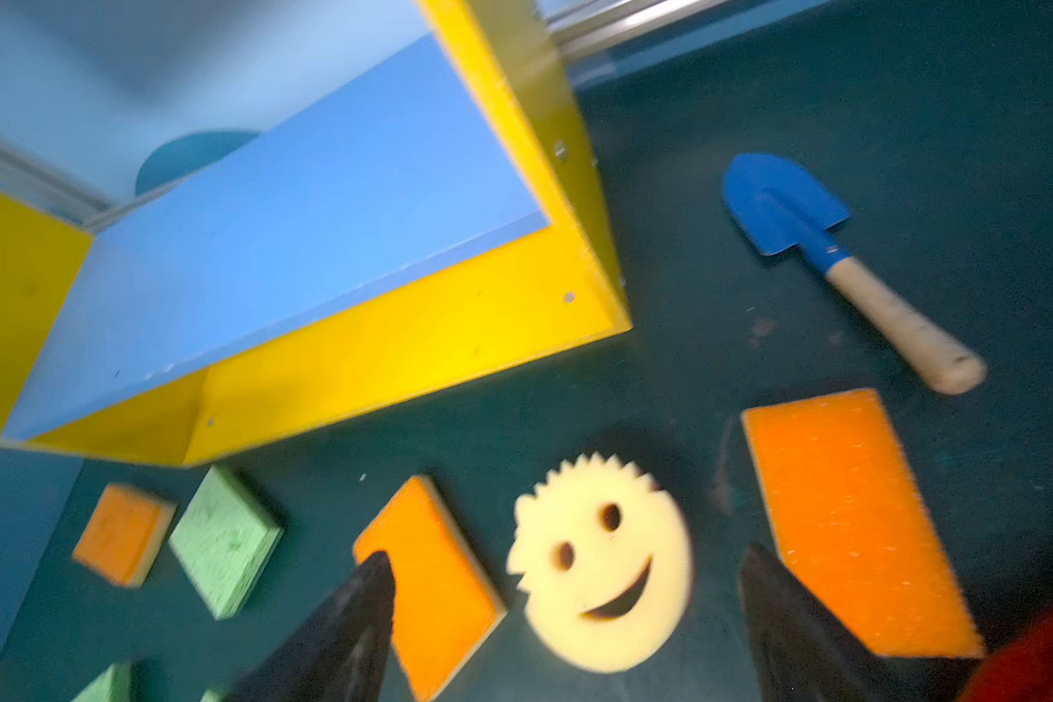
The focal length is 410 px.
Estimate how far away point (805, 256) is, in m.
0.285
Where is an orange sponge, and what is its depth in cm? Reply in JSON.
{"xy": [858, 543], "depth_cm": 20.3}
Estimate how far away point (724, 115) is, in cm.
35.7
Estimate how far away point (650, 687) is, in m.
0.232
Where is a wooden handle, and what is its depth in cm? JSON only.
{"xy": [943, 362], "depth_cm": 20.5}
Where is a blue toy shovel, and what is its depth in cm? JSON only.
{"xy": [784, 209], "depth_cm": 29.4}
